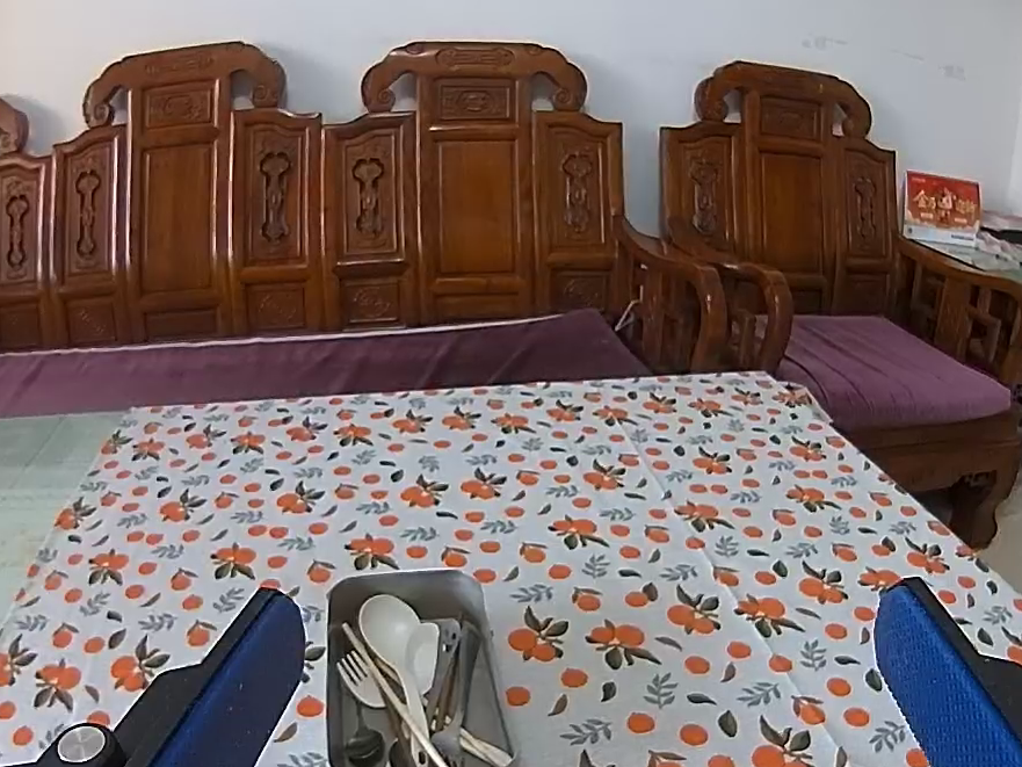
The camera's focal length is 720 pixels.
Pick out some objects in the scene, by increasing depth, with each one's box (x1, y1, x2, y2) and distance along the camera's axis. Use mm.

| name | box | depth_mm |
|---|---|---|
| white plastic spoon | [358, 593, 430, 740] | 537 |
| purple seat cushion | [777, 314, 1012, 433] | 1410 |

